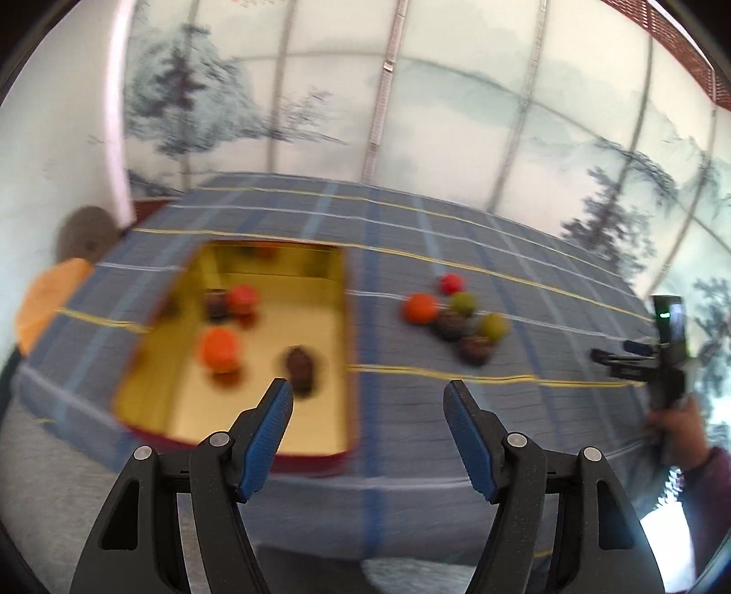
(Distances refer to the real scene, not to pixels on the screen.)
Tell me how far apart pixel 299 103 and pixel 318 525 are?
4.067 feet

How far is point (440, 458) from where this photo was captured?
20.1 centimetres

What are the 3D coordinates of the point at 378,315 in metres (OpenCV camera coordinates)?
(0.014, 0.008, 0.317)

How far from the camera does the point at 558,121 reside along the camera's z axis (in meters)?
0.676

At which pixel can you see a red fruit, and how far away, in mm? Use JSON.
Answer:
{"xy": [242, 299], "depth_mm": 265}

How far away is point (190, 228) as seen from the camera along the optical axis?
1.322ft

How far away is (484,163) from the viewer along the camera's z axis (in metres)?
0.874

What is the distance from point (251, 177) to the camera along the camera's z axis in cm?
62.2

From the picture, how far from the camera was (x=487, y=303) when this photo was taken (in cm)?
37.5

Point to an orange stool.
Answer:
(46, 302)

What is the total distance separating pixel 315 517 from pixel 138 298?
12.49 inches

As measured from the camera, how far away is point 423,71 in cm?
67.3

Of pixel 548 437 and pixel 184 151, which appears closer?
pixel 548 437

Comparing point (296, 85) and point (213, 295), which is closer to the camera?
point (213, 295)

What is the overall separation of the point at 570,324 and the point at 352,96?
38.11 inches

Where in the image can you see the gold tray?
[341, 329]

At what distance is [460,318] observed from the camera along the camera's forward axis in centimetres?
29.8

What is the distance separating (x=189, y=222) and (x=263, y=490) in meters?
0.455

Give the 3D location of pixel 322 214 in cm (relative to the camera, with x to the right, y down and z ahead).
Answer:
(-8.1, -17.5, 49.6)

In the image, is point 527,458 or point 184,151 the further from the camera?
point 184,151
